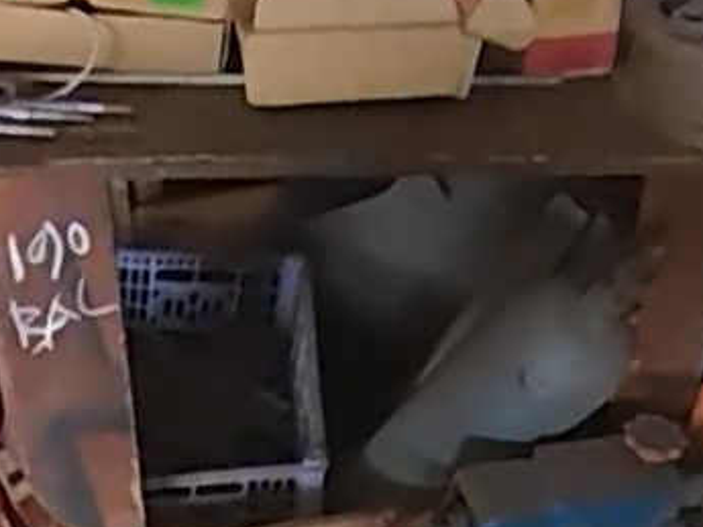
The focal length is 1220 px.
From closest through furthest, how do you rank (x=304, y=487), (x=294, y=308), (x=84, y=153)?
(x=84, y=153), (x=304, y=487), (x=294, y=308)

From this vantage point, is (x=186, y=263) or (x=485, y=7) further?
(x=186, y=263)

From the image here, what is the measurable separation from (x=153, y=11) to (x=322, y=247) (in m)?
0.814

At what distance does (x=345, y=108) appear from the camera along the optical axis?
1157 mm

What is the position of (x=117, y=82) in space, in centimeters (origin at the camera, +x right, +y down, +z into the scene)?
(-22.3, -17.5, 120.9)

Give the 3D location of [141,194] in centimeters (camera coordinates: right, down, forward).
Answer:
(-34.0, -11.3, 205.0)

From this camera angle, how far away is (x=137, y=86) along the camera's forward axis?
120.9cm

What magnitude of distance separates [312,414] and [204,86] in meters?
0.548

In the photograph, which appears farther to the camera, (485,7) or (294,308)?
(294,308)

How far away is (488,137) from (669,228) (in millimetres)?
245

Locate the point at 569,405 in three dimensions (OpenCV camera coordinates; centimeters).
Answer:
(22.8, 14.9, 126.0)

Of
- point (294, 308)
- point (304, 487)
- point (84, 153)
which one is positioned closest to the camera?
point (84, 153)

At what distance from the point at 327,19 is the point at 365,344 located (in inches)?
32.64

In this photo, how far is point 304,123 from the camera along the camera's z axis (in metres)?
1.168

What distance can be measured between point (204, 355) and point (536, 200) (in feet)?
1.812

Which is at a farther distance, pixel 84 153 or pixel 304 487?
pixel 304 487

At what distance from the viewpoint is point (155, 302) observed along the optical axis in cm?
179.4

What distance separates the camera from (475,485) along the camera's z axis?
1.301 meters

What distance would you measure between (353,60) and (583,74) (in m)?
0.254

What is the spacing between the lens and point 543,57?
124.9 centimetres

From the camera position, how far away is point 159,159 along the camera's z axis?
1.064 metres

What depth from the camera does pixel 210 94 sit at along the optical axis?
1194 millimetres

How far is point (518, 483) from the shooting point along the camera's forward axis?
4.238ft
